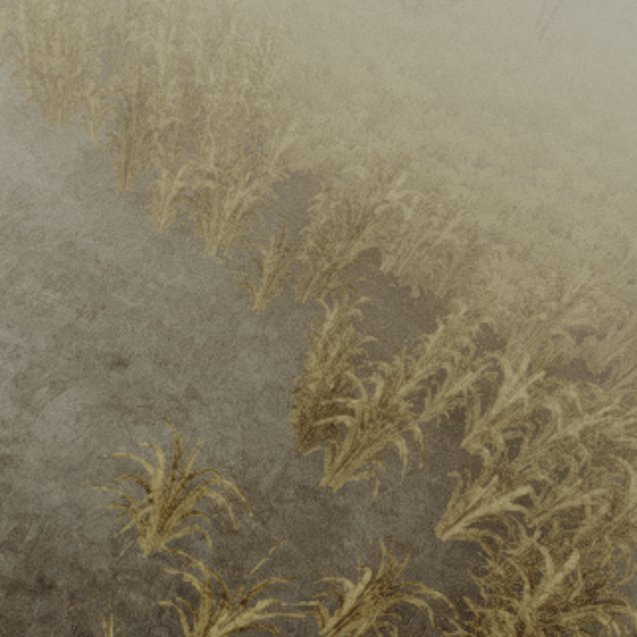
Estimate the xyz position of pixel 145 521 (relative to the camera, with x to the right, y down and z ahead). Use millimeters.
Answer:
(-1551, 1788, 5446)

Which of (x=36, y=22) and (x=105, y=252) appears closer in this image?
(x=105, y=252)

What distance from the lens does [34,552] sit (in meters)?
5.35

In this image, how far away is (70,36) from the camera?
8691 millimetres

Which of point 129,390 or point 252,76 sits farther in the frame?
point 252,76

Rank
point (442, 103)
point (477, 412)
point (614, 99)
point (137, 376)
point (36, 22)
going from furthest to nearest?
1. point (614, 99)
2. point (442, 103)
3. point (36, 22)
4. point (477, 412)
5. point (137, 376)

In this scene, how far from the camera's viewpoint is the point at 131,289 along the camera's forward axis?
7.75 m

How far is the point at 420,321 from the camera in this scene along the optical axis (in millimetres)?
9276

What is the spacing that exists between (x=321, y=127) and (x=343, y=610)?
8418 millimetres

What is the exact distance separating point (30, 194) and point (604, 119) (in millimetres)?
13680

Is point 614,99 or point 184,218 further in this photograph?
point 614,99

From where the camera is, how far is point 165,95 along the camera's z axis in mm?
8379

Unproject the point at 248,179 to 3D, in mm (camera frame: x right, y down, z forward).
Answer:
(-918, -1739, 7821)

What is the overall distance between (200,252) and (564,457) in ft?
17.1

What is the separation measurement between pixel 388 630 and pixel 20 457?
3.89 meters

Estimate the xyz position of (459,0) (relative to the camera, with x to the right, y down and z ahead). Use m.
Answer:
(3.71, -8.64, 17.75)

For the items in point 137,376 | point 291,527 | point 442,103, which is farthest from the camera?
point 442,103

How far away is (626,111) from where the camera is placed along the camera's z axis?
16.9 meters

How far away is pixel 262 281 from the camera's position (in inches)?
309

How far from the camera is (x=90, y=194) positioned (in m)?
8.61

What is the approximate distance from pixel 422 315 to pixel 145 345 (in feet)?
13.4

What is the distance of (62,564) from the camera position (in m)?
5.38

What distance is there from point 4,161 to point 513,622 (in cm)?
820
